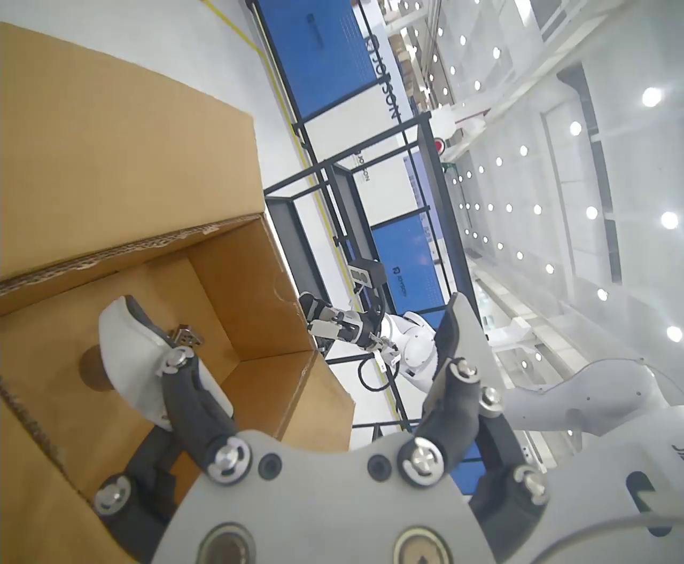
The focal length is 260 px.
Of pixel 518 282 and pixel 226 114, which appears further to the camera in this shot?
pixel 518 282

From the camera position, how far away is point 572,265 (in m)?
3.834

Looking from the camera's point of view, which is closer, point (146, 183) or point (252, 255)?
point (146, 183)

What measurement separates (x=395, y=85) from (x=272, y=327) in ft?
10.554

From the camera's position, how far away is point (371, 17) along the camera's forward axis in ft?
7.932

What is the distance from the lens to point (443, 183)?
80.5cm

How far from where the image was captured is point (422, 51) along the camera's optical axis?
391.8cm

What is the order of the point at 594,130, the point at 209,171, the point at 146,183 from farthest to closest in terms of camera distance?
1. the point at 594,130
2. the point at 209,171
3. the point at 146,183

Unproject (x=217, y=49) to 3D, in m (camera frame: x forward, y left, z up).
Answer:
(1.797, 0.820, 1.767)

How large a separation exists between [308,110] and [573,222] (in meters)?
4.054

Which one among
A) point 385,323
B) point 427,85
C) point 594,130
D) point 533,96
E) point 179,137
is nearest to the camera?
point 179,137

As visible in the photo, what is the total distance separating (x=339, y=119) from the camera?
2762 mm

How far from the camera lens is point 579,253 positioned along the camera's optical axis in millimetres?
3639

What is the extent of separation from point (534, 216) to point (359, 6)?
4052 mm

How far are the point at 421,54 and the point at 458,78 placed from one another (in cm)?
73.0

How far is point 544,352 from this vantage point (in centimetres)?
436.9

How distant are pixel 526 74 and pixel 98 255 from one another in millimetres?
4709

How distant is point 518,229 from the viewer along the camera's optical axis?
4646mm

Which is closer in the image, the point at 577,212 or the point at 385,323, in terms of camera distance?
the point at 385,323

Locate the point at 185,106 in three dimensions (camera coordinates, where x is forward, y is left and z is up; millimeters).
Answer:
(216, 125, 159)

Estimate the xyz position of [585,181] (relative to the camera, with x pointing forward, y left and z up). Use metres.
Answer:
(3.152, -3.435, 1.390)

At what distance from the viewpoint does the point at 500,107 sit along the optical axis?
366.0cm

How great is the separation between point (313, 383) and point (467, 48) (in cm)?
556.7
